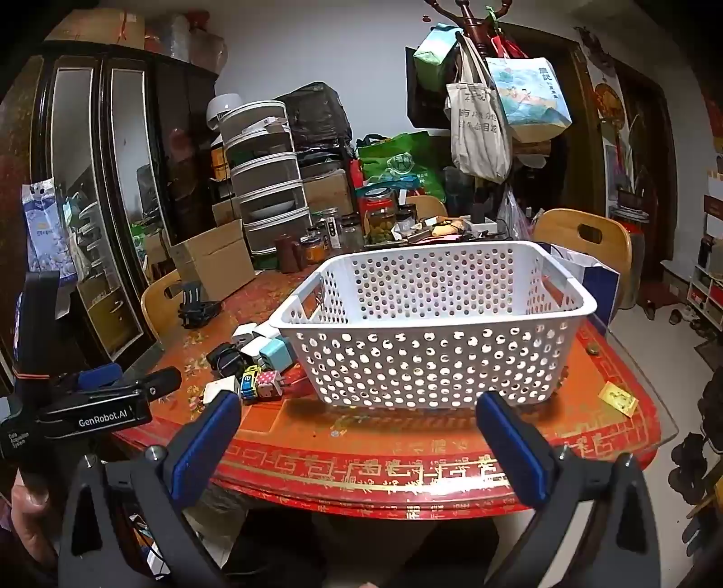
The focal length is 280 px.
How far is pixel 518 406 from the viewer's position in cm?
25.3

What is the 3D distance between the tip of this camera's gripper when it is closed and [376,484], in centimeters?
15.5

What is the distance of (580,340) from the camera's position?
307 mm

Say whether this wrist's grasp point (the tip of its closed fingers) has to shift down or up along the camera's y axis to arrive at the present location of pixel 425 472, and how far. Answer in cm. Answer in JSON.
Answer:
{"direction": "down", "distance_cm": 11.4}

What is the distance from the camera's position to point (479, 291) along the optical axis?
392mm

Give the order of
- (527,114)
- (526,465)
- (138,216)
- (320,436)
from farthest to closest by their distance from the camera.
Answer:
(138,216), (527,114), (320,436), (526,465)

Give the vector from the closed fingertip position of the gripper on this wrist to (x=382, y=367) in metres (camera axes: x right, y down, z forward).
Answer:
(0.020, 0.014, 0.113)

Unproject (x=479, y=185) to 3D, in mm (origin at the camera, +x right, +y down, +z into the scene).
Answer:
(592, -612, 1172)

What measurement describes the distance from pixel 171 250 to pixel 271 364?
0.559 meters

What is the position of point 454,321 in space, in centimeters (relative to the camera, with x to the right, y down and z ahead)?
(7.1, 0.8, 19.7)

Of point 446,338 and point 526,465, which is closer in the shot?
point 526,465

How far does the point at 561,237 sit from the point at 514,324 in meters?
0.766

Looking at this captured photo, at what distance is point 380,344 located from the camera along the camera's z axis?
0.226 meters

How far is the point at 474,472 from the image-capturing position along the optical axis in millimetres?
206

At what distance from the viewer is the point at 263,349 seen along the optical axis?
38.3cm

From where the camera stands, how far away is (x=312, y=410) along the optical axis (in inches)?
12.74

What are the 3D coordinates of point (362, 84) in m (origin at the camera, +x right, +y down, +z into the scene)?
(0.025, -1.352, 1.255)

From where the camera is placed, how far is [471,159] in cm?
88.8

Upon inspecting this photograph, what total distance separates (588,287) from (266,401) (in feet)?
2.486

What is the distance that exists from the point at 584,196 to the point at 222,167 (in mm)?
2452

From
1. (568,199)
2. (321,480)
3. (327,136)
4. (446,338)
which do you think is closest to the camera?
(446,338)

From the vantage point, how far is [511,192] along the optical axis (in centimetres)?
90.7

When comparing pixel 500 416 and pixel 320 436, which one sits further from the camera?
pixel 320 436

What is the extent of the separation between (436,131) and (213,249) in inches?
51.85

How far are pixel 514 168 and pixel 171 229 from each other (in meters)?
1.534

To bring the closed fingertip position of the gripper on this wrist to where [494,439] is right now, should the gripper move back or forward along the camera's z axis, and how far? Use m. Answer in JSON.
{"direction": "back", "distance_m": 0.043}

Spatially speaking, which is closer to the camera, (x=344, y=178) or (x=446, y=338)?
(x=446, y=338)
